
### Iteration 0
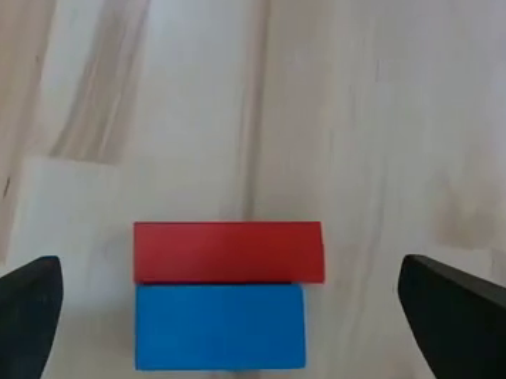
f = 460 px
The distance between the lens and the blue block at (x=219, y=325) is 16.1 centimeters.
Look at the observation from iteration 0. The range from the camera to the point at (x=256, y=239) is 18.2 centimeters.

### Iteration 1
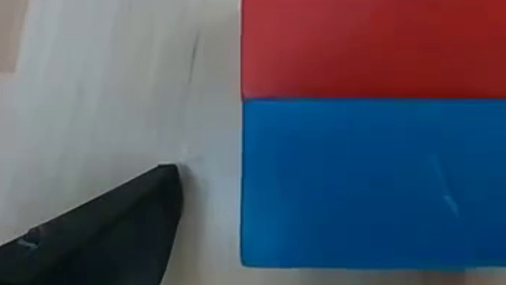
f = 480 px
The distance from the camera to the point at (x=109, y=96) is 11.7 centimeters.
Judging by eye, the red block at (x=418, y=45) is 9.3 centimeters from the camera.
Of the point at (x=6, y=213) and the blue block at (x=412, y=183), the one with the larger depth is the point at (x=6, y=213).

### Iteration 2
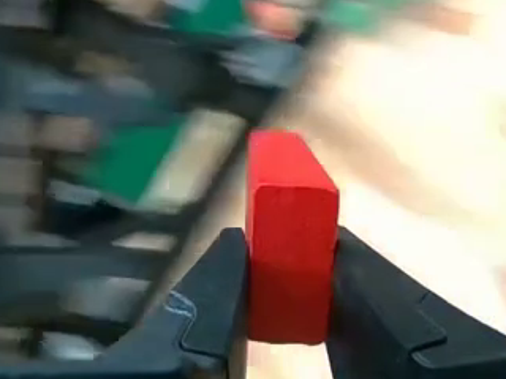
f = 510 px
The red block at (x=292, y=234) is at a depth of 9.0 centimeters.
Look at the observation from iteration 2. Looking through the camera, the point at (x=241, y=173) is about 63.2 centimeters away.
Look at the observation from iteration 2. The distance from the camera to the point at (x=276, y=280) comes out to 9.2 centimeters.
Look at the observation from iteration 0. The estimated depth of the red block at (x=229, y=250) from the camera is 17.9 centimeters.
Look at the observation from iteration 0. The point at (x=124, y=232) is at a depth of 19.0 centimeters.
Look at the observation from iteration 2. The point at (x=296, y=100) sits 61.7 centimeters from the camera.
